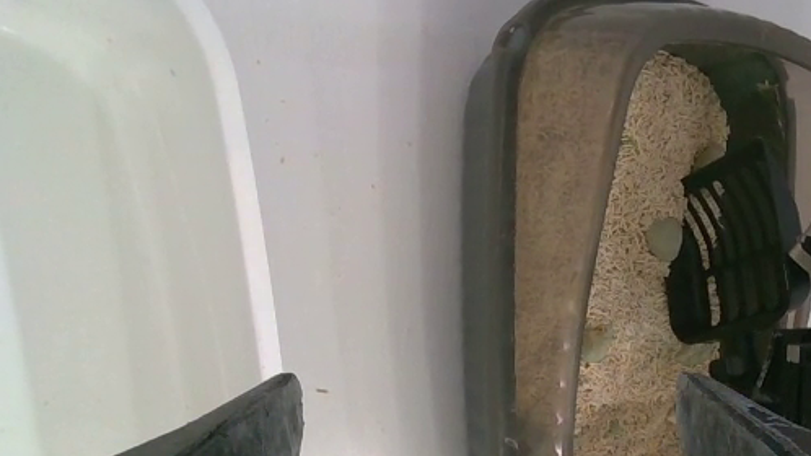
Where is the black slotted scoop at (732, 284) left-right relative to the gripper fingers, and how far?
right: 15.9 centimetres
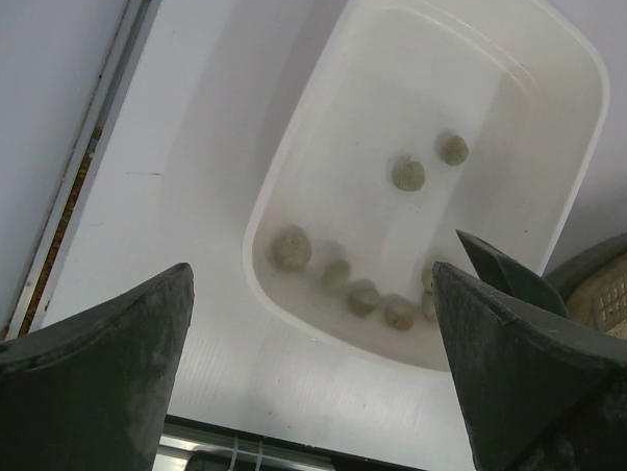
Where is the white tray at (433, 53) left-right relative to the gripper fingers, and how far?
right: 12.7 centimetres
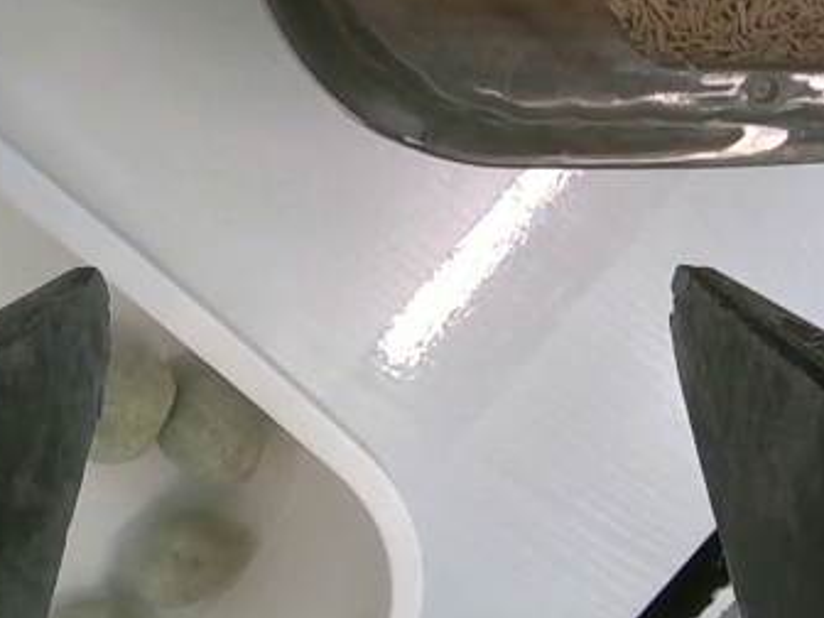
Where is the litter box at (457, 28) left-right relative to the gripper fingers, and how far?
right: 1.4 centimetres
